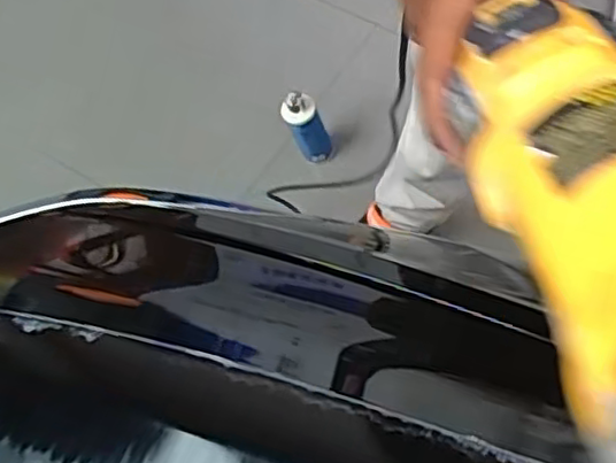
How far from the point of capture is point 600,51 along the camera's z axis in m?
0.26

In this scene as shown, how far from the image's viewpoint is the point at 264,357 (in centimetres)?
112.5

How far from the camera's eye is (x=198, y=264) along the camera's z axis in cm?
108.2

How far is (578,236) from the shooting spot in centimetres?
21.9

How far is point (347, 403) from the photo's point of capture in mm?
363

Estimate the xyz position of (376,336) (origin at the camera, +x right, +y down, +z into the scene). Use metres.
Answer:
(0.107, 0.152, 1.085)

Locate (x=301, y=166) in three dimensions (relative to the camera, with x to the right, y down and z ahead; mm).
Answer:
(-4, -134, 1465)

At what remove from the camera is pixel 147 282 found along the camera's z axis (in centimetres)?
102.9

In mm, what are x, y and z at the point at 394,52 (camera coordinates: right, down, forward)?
(188, -388, 1518)

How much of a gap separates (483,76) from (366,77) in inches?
49.52

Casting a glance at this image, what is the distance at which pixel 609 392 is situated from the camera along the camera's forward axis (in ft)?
0.61

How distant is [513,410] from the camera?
23.59 inches

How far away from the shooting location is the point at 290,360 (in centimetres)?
114.0
